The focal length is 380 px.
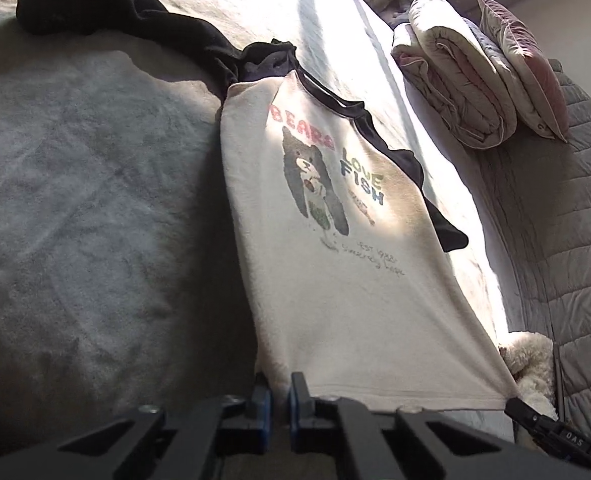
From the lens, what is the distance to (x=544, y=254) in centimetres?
98.5

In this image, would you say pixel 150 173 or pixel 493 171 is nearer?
pixel 150 173

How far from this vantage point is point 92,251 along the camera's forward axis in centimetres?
19.9

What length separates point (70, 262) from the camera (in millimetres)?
185

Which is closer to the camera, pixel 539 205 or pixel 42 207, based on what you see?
pixel 42 207

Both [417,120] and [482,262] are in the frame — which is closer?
[482,262]

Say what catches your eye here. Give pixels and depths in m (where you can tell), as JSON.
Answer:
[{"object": "cream bear-print sweatshirt", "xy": [333, 259]}, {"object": "grey bedspread", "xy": [30, 188], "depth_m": 0.183}]

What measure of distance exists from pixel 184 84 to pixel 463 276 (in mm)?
585

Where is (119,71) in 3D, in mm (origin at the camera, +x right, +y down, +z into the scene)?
(-146, -149, 274)

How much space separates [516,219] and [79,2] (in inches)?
49.95

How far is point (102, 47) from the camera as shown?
10.68 inches

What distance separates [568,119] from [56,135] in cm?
159.6

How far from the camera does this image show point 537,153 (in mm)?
1206

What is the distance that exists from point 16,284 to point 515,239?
1233 millimetres

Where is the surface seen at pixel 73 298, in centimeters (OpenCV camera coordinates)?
(-12.0, 2.9, 17.8)

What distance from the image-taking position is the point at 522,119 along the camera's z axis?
1.21 metres

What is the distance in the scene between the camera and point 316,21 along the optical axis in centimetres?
73.9

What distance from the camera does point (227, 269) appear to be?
0.883ft
